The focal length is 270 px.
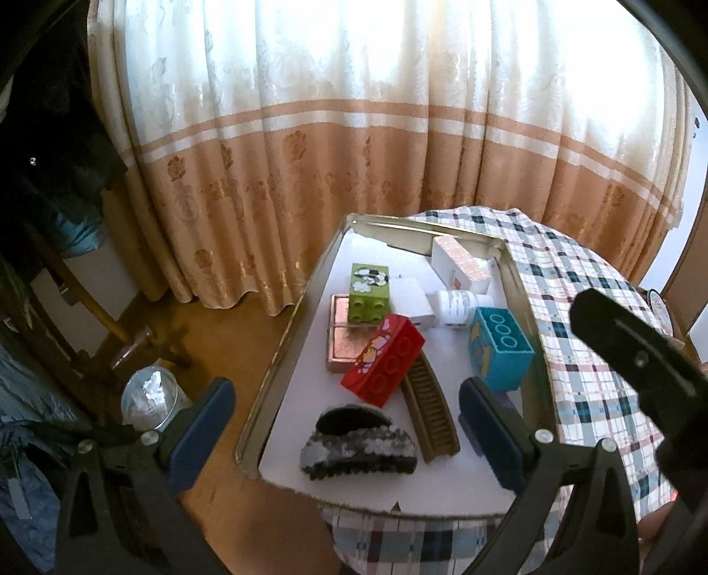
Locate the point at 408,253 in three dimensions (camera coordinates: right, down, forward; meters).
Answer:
(0.075, -0.059, 0.317)

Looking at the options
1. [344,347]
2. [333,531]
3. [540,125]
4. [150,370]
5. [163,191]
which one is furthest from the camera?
[163,191]

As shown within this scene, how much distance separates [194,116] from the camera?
0.548 metres

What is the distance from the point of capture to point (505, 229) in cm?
37.5

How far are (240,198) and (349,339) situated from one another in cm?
63.4

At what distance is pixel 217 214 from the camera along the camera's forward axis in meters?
0.790

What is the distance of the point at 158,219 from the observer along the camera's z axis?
780mm

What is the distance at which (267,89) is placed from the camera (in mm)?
449

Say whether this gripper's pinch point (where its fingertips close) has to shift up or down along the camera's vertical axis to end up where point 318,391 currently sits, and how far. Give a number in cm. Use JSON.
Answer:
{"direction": "down", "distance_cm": 3.3}

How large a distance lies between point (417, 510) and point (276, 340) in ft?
2.876

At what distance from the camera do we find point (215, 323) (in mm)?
1009

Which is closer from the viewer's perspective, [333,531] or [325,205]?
[333,531]

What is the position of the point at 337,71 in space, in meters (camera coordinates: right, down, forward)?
(-0.018, -0.500, 0.427)

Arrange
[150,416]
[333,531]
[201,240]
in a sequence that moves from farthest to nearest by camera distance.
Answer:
[201,240]
[150,416]
[333,531]

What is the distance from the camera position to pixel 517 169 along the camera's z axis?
47.5 cm

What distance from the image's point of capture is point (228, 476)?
63.1cm

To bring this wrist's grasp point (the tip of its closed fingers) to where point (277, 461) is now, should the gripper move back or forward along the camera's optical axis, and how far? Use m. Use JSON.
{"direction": "forward", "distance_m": 0.026}

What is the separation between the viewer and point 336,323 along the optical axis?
8.81 inches

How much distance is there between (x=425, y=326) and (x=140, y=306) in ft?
4.552

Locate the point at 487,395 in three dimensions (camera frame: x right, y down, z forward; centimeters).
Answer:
(5.3, 3.5, 8.7)

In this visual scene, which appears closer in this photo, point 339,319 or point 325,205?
point 339,319

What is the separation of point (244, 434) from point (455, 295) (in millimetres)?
195

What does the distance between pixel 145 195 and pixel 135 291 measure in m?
0.577

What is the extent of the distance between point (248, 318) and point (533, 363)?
1005 millimetres

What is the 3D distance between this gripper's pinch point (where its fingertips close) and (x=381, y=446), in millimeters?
55

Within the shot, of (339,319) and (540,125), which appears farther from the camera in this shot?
(540,125)

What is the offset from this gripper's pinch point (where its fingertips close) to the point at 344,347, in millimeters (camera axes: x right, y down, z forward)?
(-1, 0, 77)
